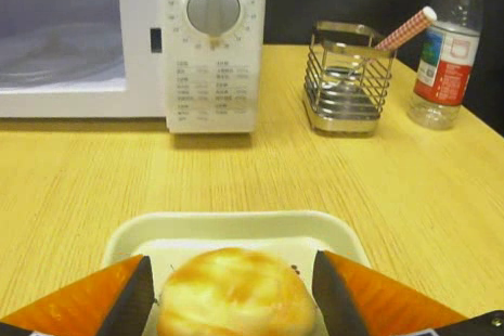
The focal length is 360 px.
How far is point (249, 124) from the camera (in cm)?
31.1
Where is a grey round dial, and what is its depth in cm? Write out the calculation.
Pixel: (214, 9)
Opposite edges: (185, 10), (241, 10)
Apparent size = 241 − 185 = 56 px
Actual size ≈ 4.0 cm
Distance = focal length × actual size ÷ apparent size = 360 × 4.0 ÷ 56 = 25.7 cm
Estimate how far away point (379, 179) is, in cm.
27.1
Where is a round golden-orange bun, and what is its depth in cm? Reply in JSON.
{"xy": [235, 312], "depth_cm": 11.6}
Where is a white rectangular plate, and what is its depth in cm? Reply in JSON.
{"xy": [231, 232], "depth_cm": 21.0}
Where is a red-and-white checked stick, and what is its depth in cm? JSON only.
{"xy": [405, 29], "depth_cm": 26.6}
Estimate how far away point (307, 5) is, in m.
0.56
